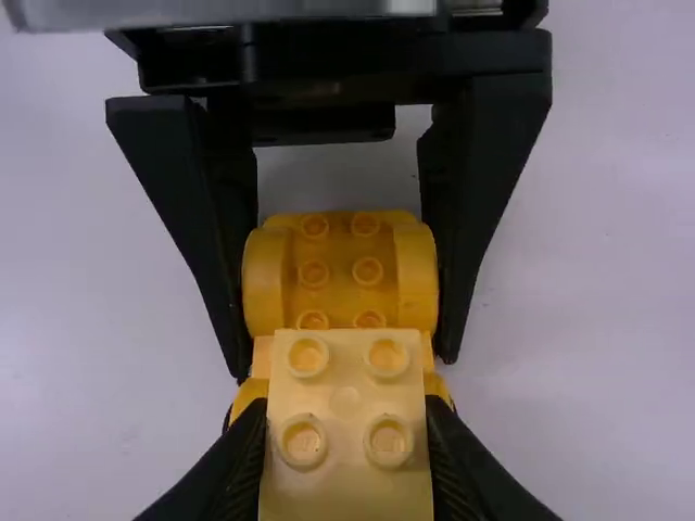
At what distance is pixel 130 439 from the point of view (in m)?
0.13

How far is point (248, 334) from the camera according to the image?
12.2cm

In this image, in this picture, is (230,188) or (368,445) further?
(230,188)

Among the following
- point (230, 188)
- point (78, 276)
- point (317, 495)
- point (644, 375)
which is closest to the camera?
point (317, 495)

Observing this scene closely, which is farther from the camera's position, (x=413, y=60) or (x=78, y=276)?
(x=78, y=276)

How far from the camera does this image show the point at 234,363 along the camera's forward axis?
123 millimetres

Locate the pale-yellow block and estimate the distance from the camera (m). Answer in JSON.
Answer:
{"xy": [348, 402], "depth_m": 0.087}

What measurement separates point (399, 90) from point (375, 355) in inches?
2.49

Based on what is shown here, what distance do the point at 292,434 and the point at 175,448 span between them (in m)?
0.07

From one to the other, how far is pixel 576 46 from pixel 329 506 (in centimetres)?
22.1

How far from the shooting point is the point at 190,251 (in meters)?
0.11

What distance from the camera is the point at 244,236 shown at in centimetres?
12.6

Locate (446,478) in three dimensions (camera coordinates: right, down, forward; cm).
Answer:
(1.7, 3.7, 7.4)

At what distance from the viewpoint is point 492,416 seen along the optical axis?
13.0 cm

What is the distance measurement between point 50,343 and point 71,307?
0.01m

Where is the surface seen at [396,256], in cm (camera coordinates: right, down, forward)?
(1.4, -0.3, 12.0)

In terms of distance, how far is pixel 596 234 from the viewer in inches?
6.14

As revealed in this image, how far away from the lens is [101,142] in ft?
0.60
